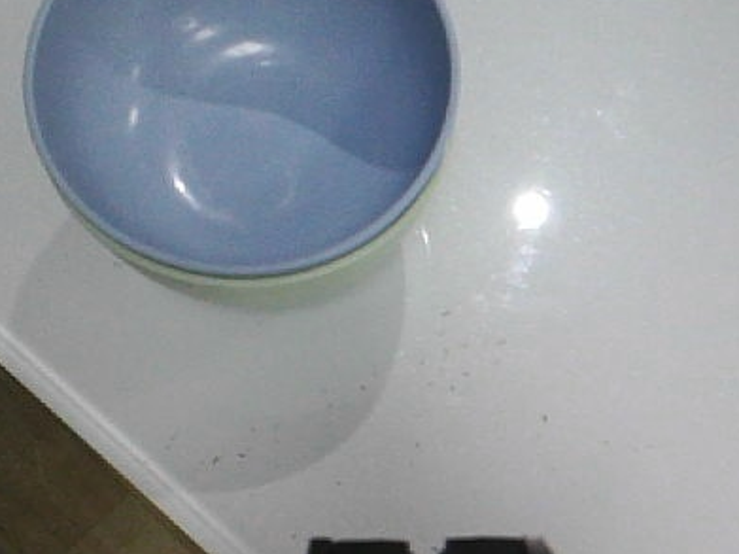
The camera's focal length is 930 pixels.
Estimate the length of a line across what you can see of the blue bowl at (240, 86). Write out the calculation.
Physical span ≈ 13.1 cm
Opposite edges: (27, 102), (452, 102)
Span in pixels = 452 − 27 = 425 px
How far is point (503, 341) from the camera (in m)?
0.344
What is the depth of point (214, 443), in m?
0.323
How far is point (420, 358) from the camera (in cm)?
33.9
